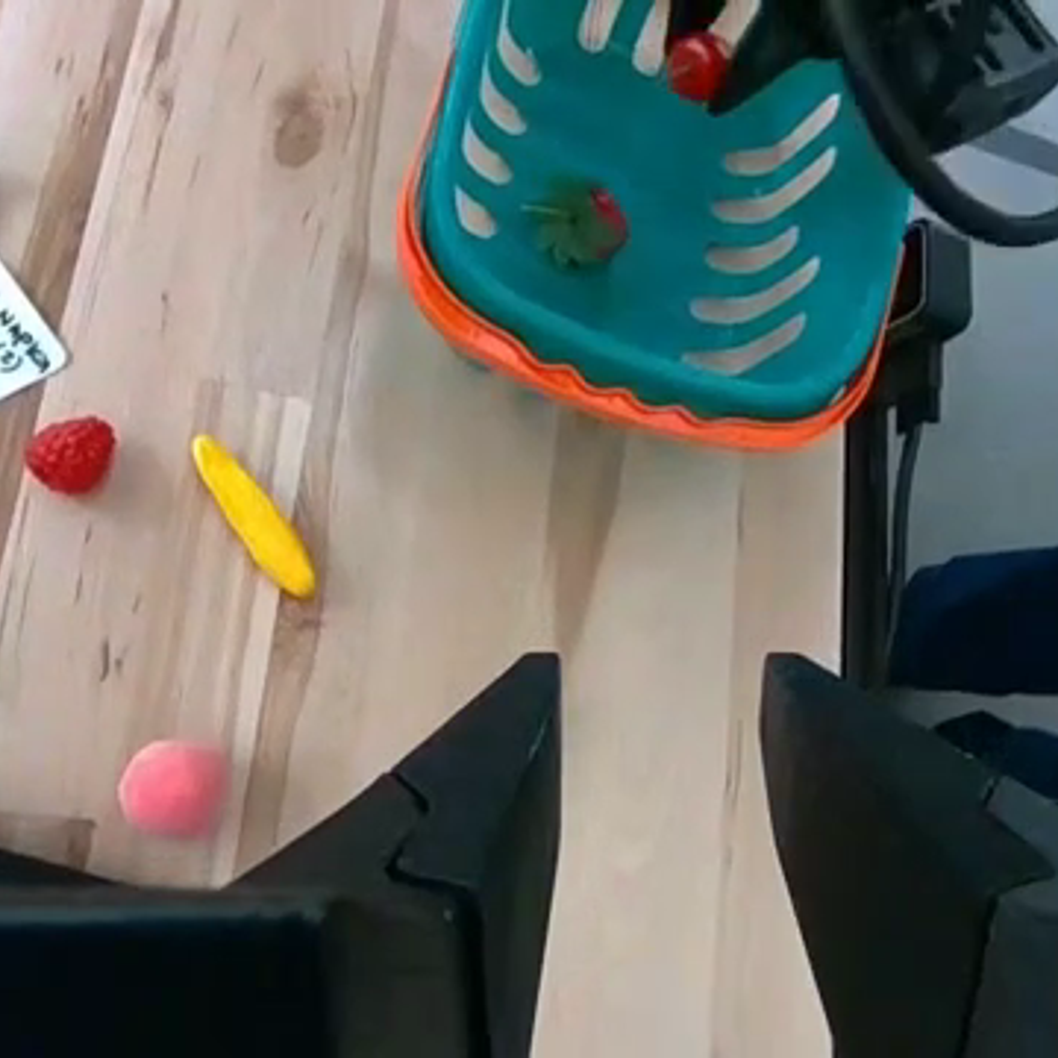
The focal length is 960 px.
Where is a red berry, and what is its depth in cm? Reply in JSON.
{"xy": [72, 454], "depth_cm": 30.8}
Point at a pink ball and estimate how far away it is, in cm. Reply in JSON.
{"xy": [174, 786], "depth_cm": 29.5}
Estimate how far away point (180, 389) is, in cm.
34.0
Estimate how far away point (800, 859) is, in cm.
9.2
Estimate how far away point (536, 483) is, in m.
0.377
